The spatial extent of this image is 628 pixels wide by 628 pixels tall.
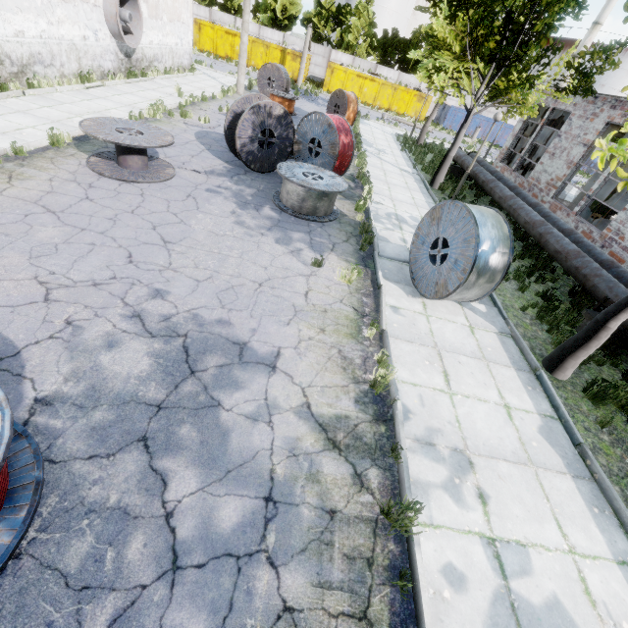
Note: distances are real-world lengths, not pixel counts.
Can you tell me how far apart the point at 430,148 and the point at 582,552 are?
23717 mm

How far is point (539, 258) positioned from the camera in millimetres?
10750

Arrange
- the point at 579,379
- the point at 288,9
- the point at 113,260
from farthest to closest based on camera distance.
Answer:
the point at 288,9 > the point at 579,379 > the point at 113,260

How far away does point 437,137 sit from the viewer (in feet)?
89.7

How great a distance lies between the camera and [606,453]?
4984mm

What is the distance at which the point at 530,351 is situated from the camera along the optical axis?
6.34m

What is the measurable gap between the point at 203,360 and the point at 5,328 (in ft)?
8.11

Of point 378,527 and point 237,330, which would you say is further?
point 237,330

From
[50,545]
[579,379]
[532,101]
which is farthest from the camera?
[532,101]

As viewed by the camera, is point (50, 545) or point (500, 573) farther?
point (500, 573)

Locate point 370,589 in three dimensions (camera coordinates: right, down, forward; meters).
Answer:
(0.53, 2.59, 2.96)

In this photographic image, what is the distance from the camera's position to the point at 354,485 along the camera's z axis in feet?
11.9

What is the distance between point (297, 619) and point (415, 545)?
1.31 metres

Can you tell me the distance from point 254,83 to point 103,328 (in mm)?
27849

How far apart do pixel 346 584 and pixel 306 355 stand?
2780 mm

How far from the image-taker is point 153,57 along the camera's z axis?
18.0 metres

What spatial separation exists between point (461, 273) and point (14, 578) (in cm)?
691

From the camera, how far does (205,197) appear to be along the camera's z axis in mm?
8180

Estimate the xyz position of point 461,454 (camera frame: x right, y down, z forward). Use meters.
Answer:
(2.02, 1.93, 4.30)

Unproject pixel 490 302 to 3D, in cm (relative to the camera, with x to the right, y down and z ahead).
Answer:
(436, -28, 778)

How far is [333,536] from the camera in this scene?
3.20 meters

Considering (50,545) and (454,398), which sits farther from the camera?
(454,398)

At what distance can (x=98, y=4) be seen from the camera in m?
13.3
